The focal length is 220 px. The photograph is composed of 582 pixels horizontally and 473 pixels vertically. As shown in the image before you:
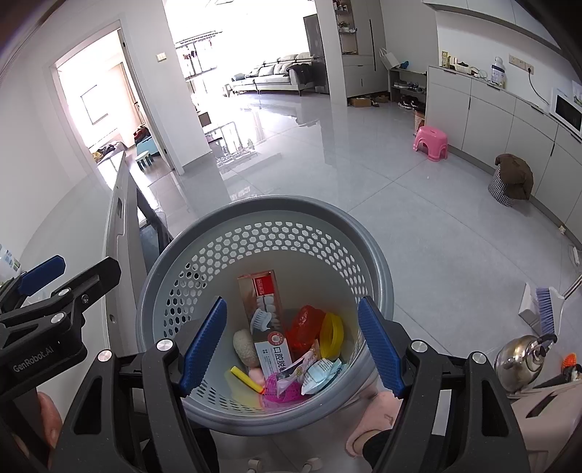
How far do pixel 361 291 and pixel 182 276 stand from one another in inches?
8.69

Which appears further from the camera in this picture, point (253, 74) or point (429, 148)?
point (253, 74)

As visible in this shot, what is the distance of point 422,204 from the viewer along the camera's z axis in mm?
1215

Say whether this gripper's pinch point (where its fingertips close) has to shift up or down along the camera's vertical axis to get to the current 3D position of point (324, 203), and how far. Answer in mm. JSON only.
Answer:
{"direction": "up", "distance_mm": 86}

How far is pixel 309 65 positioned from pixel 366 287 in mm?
4628

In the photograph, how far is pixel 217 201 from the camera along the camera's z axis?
1.592 metres

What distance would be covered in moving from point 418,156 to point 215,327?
6.696ft

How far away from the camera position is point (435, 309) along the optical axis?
31.45 inches

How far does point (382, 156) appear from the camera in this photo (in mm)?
1640

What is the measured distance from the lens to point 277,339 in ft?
1.041

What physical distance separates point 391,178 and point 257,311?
1462 millimetres

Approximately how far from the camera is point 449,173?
1.394 meters

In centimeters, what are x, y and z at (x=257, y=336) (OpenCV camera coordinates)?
(-5.3, 13.5, 31.9)

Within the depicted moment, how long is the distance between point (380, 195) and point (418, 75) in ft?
9.528

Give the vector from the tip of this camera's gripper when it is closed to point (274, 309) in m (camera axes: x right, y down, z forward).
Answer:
(-0.027, 0.054, 0.187)

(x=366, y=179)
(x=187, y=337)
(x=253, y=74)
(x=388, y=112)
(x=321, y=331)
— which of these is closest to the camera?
(x=187, y=337)

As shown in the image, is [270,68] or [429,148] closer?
[429,148]

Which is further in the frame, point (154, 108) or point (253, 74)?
point (253, 74)

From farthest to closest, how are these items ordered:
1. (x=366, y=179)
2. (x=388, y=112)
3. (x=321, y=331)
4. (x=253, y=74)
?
(x=253, y=74) > (x=388, y=112) > (x=366, y=179) > (x=321, y=331)

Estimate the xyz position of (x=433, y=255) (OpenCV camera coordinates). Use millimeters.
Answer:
(711, 41, 973)

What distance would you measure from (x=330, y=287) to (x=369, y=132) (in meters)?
2.249

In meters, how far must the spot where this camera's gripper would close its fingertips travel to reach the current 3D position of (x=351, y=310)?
0.166

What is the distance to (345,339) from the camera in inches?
12.07

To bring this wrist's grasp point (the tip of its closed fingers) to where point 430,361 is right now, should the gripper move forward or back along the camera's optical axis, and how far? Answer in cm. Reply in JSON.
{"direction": "back", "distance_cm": 6.9}

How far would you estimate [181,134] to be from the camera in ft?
6.104

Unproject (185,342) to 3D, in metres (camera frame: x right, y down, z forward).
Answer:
(-0.042, 0.037, 0.075)

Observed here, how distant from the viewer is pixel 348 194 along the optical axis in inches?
54.32
